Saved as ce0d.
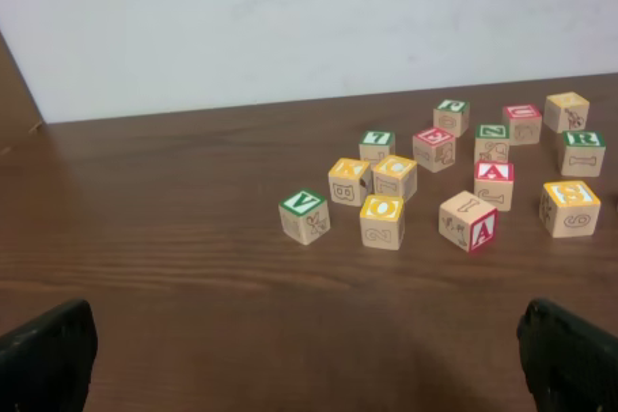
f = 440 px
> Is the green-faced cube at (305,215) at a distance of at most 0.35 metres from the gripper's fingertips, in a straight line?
Yes
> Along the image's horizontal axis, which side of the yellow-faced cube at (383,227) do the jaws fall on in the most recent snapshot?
left
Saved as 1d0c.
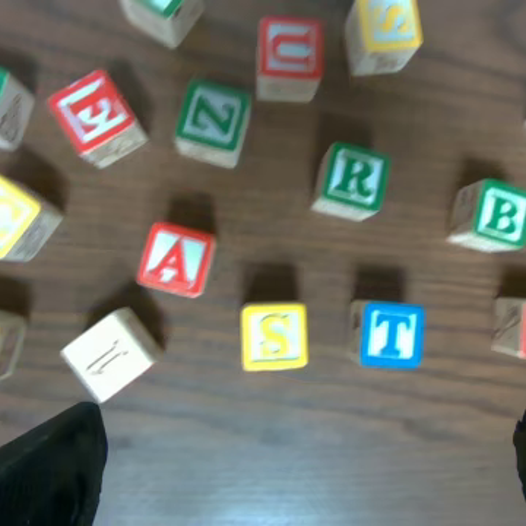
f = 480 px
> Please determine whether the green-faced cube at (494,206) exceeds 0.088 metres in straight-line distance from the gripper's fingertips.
Yes
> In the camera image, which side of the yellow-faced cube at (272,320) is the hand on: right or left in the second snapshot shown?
right
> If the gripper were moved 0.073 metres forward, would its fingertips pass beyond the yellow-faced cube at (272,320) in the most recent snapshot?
No
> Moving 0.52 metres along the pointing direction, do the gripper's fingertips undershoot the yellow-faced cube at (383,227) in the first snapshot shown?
No
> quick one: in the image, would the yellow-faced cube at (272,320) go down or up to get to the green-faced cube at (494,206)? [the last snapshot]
up
